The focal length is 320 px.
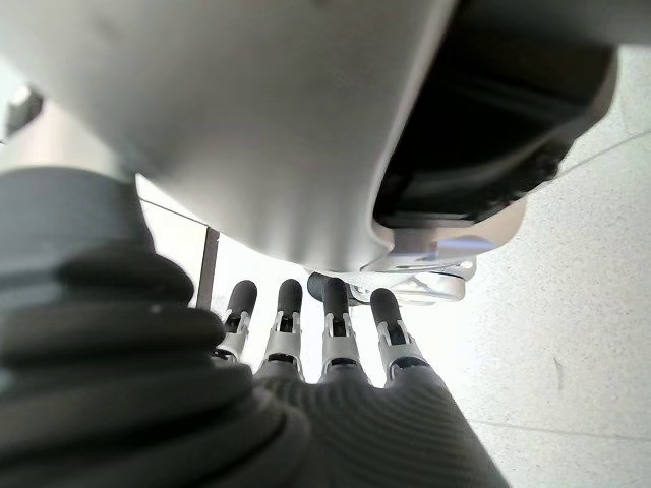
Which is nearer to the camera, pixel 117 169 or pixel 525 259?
pixel 117 169

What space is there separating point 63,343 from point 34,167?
0.032 meters

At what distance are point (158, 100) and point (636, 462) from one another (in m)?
0.769

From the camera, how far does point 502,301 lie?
0.550 m

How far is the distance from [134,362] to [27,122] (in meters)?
0.051

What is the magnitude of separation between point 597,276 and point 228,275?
0.629 meters

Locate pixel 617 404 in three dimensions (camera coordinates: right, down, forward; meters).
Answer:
(0.484, 0.275, 0.502)

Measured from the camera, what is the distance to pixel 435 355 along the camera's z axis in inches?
21.08

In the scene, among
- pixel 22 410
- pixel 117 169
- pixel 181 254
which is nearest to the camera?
pixel 22 410

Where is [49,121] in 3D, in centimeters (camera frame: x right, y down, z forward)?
(-4.9, -2.0, 6.3)

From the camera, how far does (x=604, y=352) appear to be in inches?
20.48

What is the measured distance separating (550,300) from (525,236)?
0.365 feet

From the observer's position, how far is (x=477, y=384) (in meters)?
0.523

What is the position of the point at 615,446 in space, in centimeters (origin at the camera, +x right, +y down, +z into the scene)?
(47.0, 33.3, 48.8)

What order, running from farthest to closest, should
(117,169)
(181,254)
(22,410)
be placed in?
(181,254)
(117,169)
(22,410)

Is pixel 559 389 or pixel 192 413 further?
pixel 559 389

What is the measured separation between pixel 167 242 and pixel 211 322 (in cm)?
43.1

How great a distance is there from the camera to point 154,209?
17.06 inches

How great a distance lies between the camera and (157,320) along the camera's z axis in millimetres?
54

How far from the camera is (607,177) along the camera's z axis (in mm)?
579

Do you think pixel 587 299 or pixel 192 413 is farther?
pixel 587 299

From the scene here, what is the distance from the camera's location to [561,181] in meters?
0.586

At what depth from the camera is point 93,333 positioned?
0.047 m
